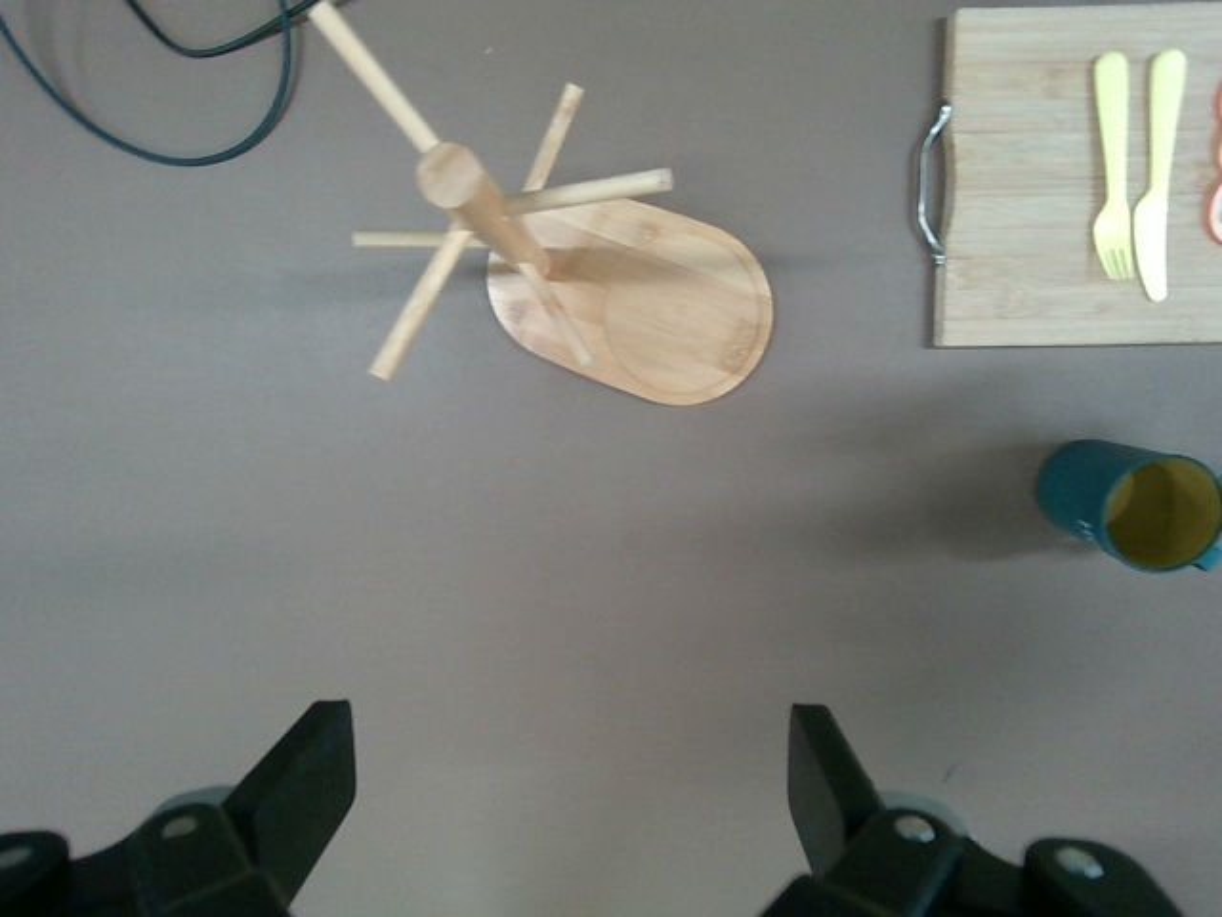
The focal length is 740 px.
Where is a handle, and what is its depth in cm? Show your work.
Pixel: (1169, 67)
Edges: (1167, 50), (1167, 191)
Span in the image = 191 - 50 = 141 px
Physical span ≈ 9.6 cm
Depth = focal length × physical span / span in the image = 740 × 9.6 / 141 = 50.4 cm
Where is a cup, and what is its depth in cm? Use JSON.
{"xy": [1142, 505], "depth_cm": 56.5}
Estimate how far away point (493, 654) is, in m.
0.611
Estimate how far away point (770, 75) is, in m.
0.547
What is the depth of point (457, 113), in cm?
55.1
